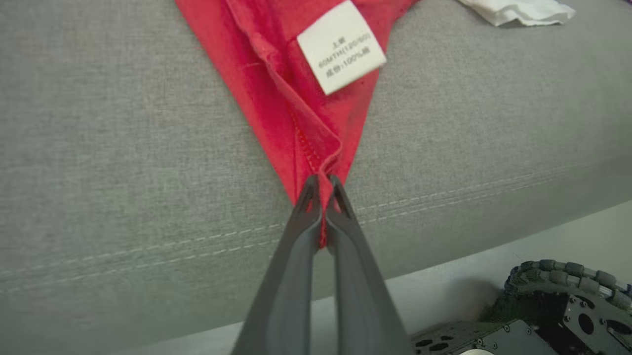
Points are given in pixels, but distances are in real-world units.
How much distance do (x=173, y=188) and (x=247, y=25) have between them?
0.301ft

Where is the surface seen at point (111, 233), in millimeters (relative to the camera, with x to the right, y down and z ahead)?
(-86, 27, 98)

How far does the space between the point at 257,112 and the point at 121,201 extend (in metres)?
0.072

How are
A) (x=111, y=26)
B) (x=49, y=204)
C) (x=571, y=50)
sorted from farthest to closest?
(x=571, y=50) > (x=111, y=26) > (x=49, y=204)

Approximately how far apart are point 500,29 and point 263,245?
236 millimetres

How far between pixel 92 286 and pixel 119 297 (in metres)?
0.012

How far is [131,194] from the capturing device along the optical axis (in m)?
0.102

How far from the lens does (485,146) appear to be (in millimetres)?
149

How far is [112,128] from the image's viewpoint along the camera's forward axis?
105 mm

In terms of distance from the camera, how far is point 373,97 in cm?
13.7

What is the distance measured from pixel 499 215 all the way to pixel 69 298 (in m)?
0.247

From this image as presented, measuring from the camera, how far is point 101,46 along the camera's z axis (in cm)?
11.6

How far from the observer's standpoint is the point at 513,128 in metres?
0.156

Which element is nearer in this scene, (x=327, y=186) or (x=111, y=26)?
(x=327, y=186)

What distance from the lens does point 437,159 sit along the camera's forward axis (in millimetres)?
139

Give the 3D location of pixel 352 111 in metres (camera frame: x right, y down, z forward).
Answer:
(0.020, -0.031, 0.127)

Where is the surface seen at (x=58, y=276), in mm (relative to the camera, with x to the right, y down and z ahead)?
(-106, 45, 93)

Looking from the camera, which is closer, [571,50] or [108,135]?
[108,135]

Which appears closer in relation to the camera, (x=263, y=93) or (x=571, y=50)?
(x=263, y=93)

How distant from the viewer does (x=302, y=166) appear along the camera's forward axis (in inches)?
4.60

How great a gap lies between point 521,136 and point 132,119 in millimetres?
228

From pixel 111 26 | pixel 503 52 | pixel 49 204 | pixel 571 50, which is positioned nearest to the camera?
pixel 49 204

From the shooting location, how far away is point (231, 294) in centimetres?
12.1
